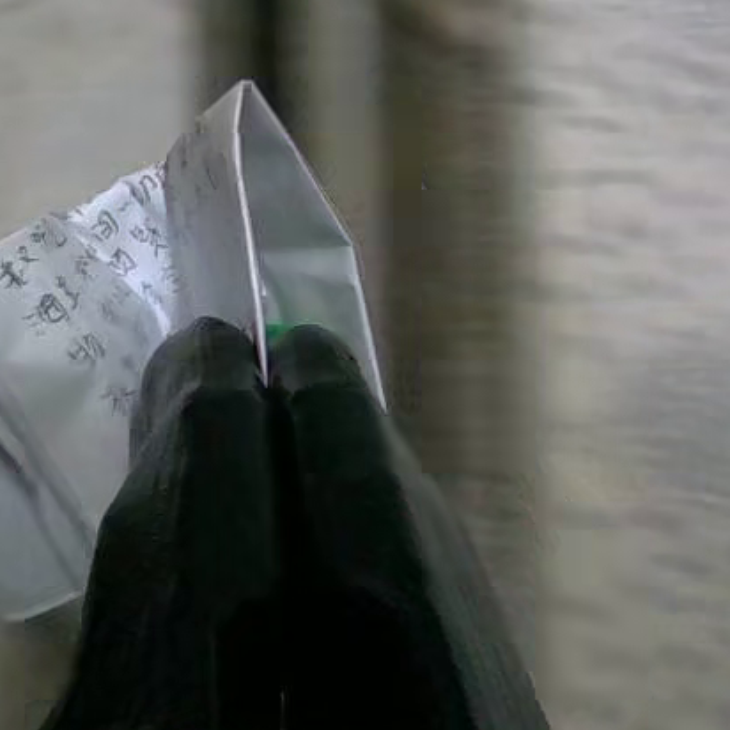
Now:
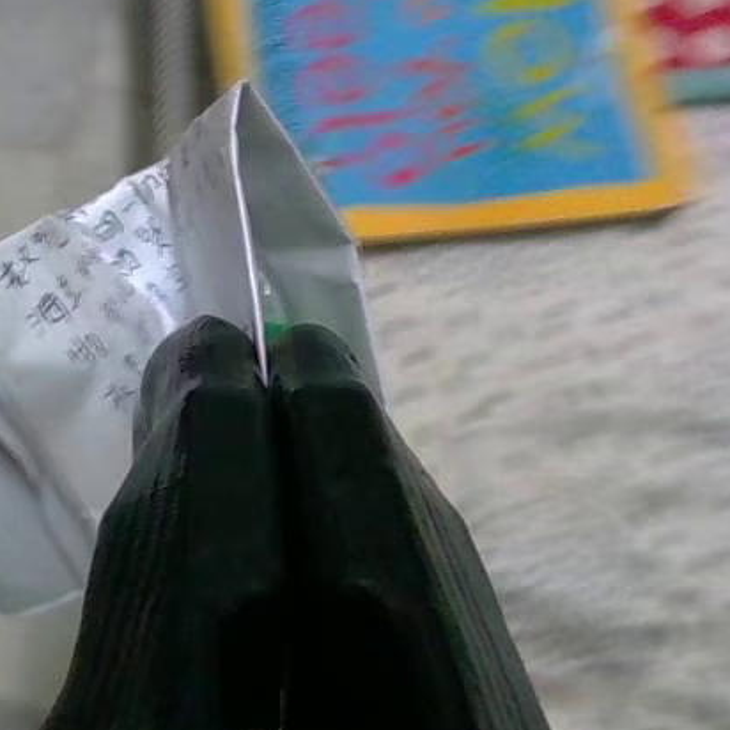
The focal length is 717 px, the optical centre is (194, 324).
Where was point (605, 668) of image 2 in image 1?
out of view
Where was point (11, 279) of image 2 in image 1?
moved
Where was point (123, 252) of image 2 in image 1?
moved
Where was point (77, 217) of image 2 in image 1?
moved
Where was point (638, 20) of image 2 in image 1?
out of view
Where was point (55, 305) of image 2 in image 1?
moved
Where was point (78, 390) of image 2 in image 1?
moved
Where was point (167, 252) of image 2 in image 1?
moved
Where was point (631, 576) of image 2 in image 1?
out of view
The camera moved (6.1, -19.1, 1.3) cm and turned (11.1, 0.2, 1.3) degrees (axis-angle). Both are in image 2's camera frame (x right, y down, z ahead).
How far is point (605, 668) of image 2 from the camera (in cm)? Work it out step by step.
Same point in image 1: out of view, so can't triangulate
Depth by eye ≈ 24.3 cm
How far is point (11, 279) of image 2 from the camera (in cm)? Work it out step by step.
Same point in image 1: it moved, so can't triangulate
Depth by eye ≈ 13.2 cm
